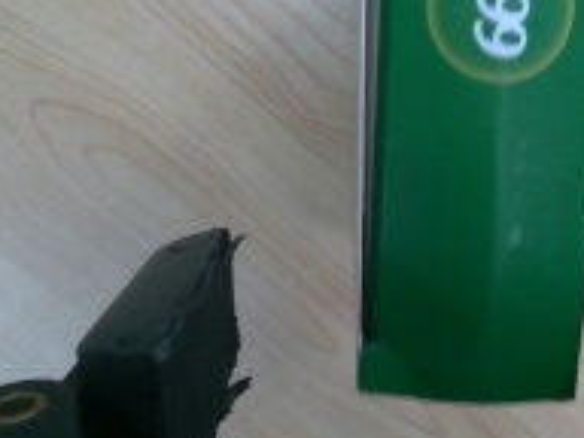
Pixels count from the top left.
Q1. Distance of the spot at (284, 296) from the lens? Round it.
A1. approximately 9 inches

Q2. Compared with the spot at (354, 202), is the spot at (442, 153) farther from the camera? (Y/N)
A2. N

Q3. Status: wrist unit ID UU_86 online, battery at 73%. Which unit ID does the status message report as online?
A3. The status message reports unit ID UU_86 as online.

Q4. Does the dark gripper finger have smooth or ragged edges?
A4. Ragged, with torn bits

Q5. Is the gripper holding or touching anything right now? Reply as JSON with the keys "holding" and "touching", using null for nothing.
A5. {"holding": null, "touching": null}

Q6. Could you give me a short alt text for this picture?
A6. Dark gripper finger near a green box

